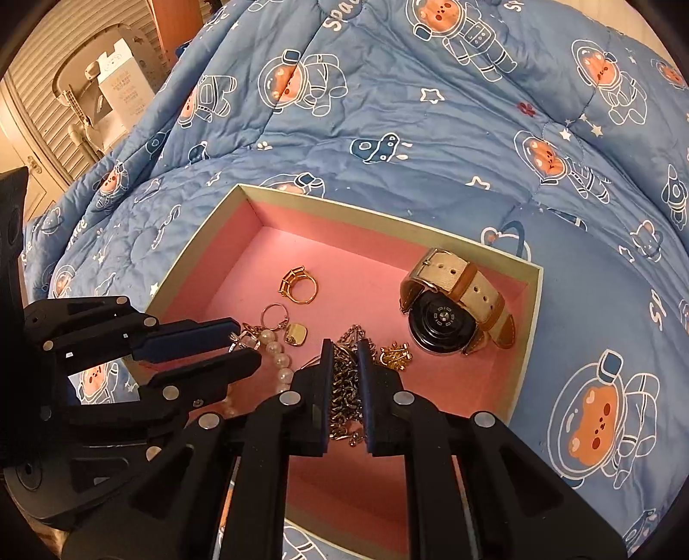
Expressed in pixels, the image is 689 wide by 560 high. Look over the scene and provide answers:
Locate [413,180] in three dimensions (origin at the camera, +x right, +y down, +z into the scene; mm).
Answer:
(57, -81, 204)

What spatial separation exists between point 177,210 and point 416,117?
281mm

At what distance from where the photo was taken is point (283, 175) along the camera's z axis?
24.2 centimetres

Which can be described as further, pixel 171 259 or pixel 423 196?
pixel 171 259

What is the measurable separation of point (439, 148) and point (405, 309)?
16.6 cm

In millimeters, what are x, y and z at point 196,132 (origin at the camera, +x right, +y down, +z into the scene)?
(-202, -199, 281)

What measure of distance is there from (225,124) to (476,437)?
37.0 centimetres

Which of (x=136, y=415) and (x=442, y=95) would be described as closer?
(x=136, y=415)

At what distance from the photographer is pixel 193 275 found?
0.528 ft

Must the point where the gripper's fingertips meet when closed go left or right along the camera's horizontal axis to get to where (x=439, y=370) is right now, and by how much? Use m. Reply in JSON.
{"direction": "right", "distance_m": 0.052}

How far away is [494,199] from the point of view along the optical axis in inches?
6.77

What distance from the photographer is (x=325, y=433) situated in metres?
0.07

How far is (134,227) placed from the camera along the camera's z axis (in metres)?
0.27

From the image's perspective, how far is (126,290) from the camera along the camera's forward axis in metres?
0.21

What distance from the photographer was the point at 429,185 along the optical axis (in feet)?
0.65

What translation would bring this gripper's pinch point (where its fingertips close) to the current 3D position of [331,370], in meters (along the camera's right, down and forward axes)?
(-0.006, -0.001, -0.031)

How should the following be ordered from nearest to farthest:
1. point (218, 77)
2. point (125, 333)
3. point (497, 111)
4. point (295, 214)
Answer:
point (125, 333) < point (295, 214) < point (497, 111) < point (218, 77)

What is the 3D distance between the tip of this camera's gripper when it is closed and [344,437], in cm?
5.0

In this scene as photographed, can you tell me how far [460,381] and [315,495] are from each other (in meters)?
0.10

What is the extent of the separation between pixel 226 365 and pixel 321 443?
6.1 centimetres

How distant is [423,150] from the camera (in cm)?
22.2

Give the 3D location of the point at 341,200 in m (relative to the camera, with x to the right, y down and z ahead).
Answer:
(-0.002, -0.062, 0.206)

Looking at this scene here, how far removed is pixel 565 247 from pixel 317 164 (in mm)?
224

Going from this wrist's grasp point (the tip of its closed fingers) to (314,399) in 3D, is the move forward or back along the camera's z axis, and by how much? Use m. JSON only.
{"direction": "back", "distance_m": 0.048}

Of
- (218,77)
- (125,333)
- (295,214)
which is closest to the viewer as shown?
(125,333)

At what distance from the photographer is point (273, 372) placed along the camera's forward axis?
148mm

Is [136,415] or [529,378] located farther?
[529,378]
